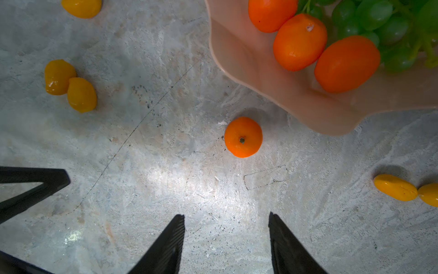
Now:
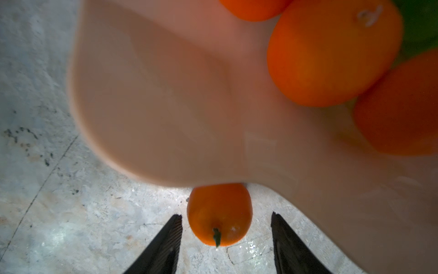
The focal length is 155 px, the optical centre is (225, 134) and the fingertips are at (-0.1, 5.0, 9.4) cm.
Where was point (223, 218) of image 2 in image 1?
[246, 134]
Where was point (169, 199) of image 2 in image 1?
[211, 135]
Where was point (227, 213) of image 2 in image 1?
[249, 132]
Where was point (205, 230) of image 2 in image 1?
[235, 142]
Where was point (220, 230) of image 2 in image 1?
[244, 139]
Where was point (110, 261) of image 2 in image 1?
[169, 176]
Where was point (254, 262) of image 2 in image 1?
[261, 190]
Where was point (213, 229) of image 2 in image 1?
[240, 139]
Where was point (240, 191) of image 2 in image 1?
[256, 124]
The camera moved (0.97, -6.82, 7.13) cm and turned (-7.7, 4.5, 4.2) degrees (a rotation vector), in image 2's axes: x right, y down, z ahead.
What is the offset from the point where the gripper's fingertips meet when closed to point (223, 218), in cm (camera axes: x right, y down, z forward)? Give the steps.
Match in image 1: (246, 134)
Lens distortion: small
Corrected for the turn = (246, 134) rotated by (7.7, -4.5, -4.2) degrees = (233, 112)
Disparity in y = 112 - 218 = -106 px
Pixels from centre = 112 - 134 = -22 px
Depth = (focal length · move down - pixels from centre · move ahead) / disparity = (155 · (-6.82) - (-22) · 7.13) / (-106) = (-1057.1 - (-156.86)) / (-106) = -900.24 / (-106) = 8.5 cm
Right of the camera ≈ -0.1 cm
Down from the camera ≈ 4.3 cm
From the fingertips = (right, down, depth) - fingertips = (-0.1, 4.3, 8.5) - (-0.1, 5.0, 9.4) = (0.0, -0.7, -0.9) cm
Between the fingers? maybe
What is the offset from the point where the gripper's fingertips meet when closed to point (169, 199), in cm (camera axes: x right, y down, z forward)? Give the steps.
Match in image 1: (211, 135)
Lens distortion: small
Corrected for the turn = (211, 135) rotated by (7.7, -4.5, -4.2) degrees = (198, 115)
Disparity in y = 115 - 199 = -84 px
Pixels from centre = 115 - 134 = -19 px
Depth = (focal length · move down - pixels from centre · move ahead) / disparity = (155 · (-6.82) - (-19) · 7.13) / (-84) = (-1057.1 - (-135.47)) / (-84) = -921.63 / (-84) = 11.0 cm
Right of the camera ≈ -4.0 cm
Down from the camera ≈ 4.3 cm
From the fingertips = (right, down, depth) - fingertips = (-4.0, 4.3, 11.0) - (-0.1, 5.0, 9.4) = (-3.9, -0.7, 1.6) cm
Between the fingers? no
